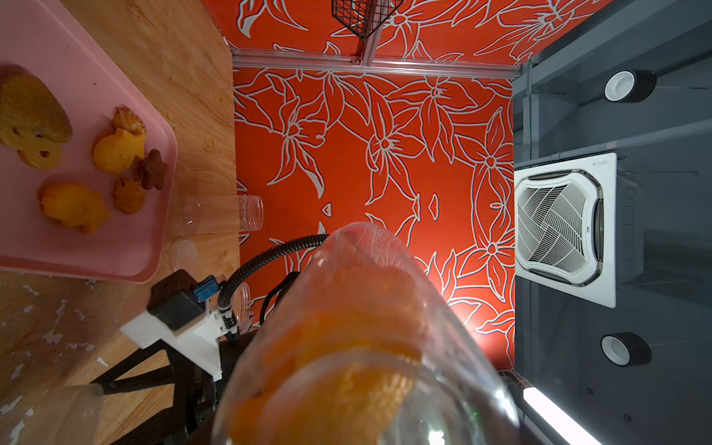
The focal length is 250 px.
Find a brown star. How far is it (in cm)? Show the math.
Location: (153, 170)
Endpoints: (140, 172), (168, 167)
Apparent size = √((168 − 140)² + (172 − 167)²) = 28 px
Real size ≈ 3.6 cm
Distance = focal length × real size / apparent size = 250 × 3.6 / 28 = 32.1 cm
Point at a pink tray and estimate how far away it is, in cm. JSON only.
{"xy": [77, 247], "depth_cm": 24.5}
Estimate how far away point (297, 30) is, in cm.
67.0
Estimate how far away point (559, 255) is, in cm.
185.2
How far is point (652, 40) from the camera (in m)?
1.89
